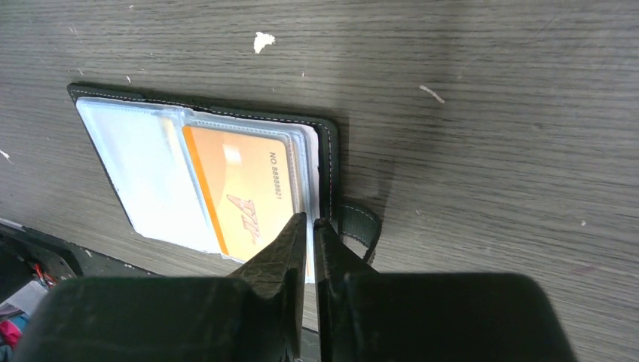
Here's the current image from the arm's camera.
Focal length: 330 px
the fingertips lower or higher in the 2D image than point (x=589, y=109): lower
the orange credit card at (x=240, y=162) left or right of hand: left
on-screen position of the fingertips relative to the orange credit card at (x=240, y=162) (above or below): below
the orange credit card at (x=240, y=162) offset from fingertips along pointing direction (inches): 0.8
